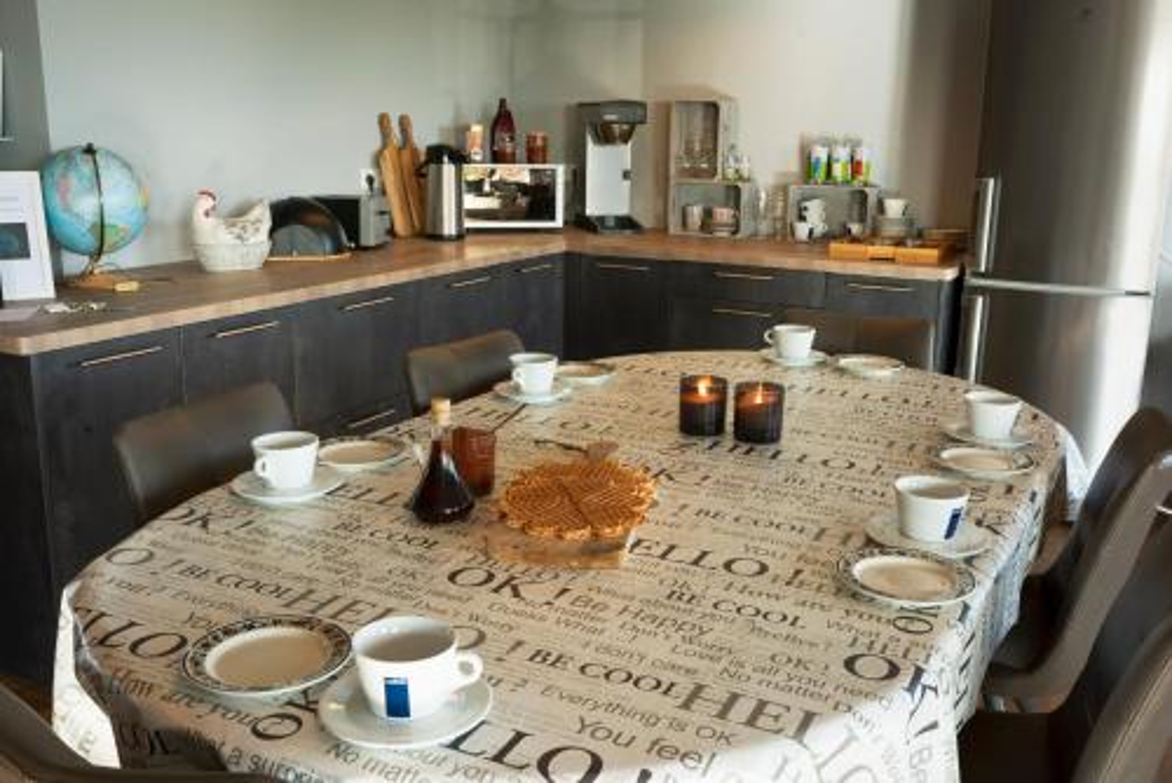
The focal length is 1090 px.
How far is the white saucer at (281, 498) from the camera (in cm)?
159.5
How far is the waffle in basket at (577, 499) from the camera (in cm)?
152.0
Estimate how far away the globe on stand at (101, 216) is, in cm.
280.1
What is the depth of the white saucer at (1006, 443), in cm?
187.5
